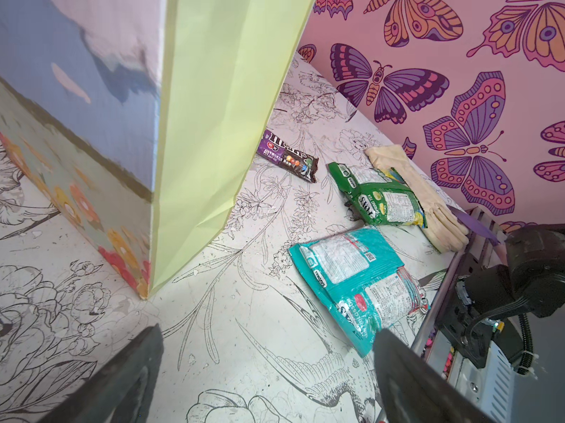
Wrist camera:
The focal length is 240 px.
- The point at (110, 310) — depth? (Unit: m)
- 0.202 meters.
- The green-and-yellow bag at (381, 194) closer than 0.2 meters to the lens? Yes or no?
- No.
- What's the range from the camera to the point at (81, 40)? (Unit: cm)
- 7.4 centimeters.
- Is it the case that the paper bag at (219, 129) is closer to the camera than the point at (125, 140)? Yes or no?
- No.
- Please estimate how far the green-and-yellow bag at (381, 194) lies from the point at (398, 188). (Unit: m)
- 0.053 meters.
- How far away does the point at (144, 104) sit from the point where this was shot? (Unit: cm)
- 8.0 centimeters.
